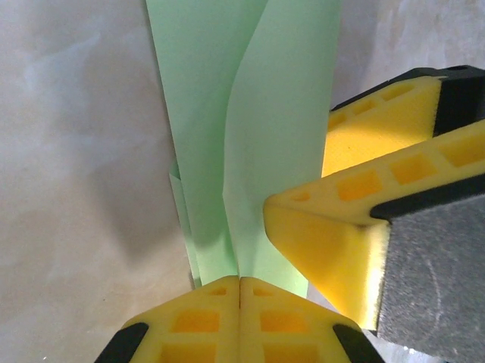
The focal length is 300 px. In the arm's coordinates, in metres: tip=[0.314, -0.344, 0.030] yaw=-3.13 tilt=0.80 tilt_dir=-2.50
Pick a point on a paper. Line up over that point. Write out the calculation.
Paper: pixel (250, 113)
Spot straight below the gripper: (217, 282)
Gap right in the picture ≈ 0.009 m
Gap up in the picture ≈ 0.058 m
Picture right, in the arm's axes = (cos(yaw), sin(yaw)) = (cos(-3.13), sin(-3.13)) = (-1.000, -0.012)
Picture up, in the arm's axes = (-sin(yaw), cos(yaw)) = (0.012, -1.000)
Move = gap right * picture right + gap up * picture up = 0.009 * (-1.000, -0.012) + 0.058 * (0.012, -1.000) = (-0.008, -0.058) m
Goal = tip + move = (0.314, -0.344) + (-0.008, -0.058) = (0.306, -0.402) m
Distance to move = sqrt((-0.008)^2 + (-0.058)^2) = 0.059 m
Already lined up (within 0.02 m)? 0.059 >= 0.02, so no
